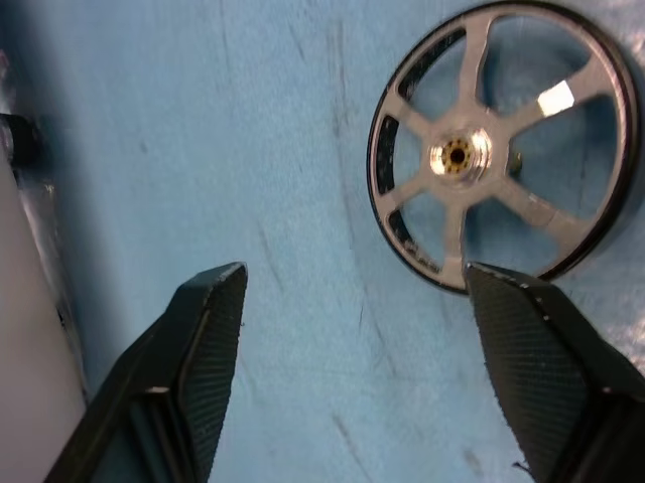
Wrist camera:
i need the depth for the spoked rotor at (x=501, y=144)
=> The spoked rotor at (x=501, y=144) sits about 10.6 centimetres away.
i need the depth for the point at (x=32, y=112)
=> The point at (x=32, y=112) sits about 35.4 centimetres away.
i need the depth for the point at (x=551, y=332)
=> The point at (x=551, y=332) sits about 7.0 centimetres away.
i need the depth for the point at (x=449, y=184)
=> The point at (x=449, y=184) sits about 12.0 centimetres away.
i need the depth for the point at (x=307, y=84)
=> The point at (x=307, y=84) sits about 17.5 centimetres away.
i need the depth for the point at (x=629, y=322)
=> The point at (x=629, y=322) sits about 12.4 centimetres away.
